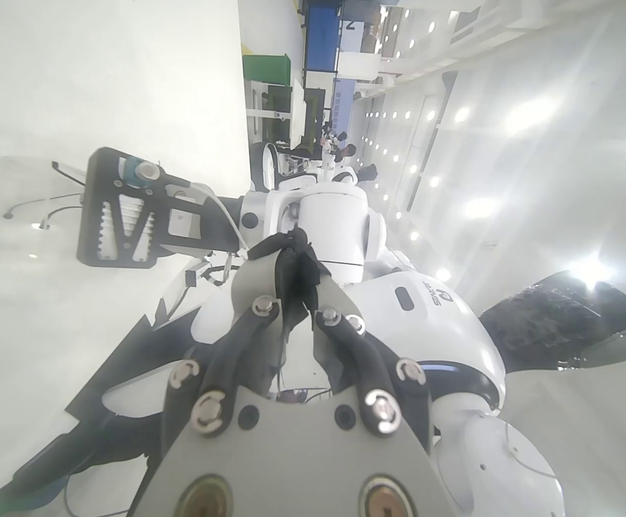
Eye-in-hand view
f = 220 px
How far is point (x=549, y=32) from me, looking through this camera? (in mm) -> About 3719 mm.
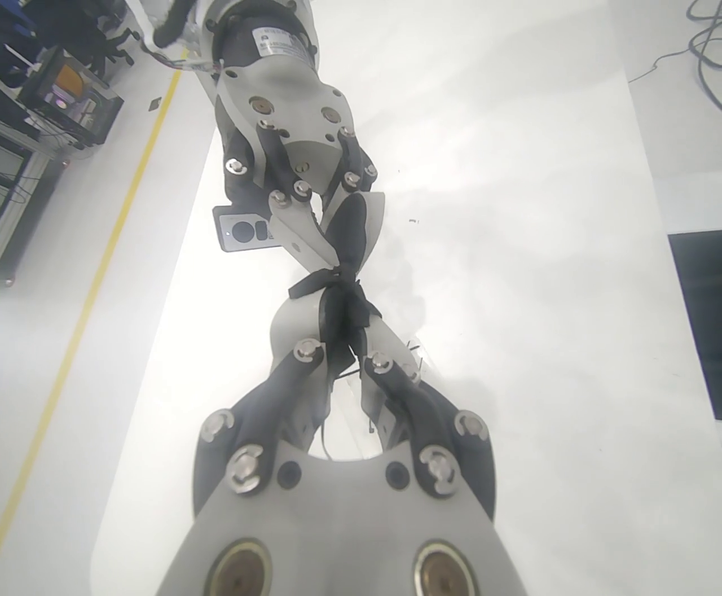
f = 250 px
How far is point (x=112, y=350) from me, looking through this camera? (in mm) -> About 1443 mm.
